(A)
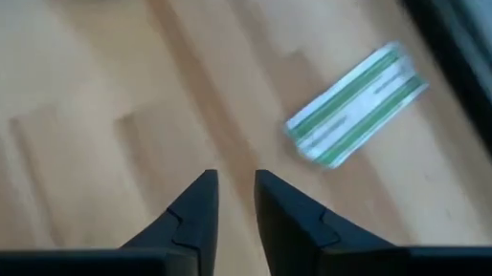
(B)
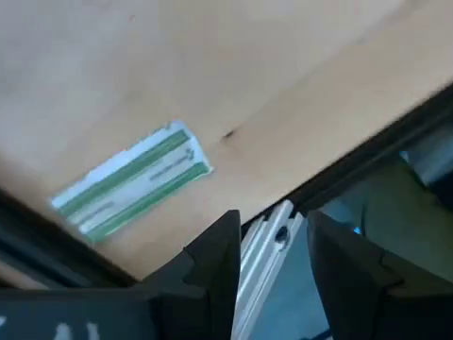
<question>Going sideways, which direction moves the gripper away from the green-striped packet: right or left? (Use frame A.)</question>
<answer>Left.</answer>
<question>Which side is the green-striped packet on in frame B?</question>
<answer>Left.</answer>
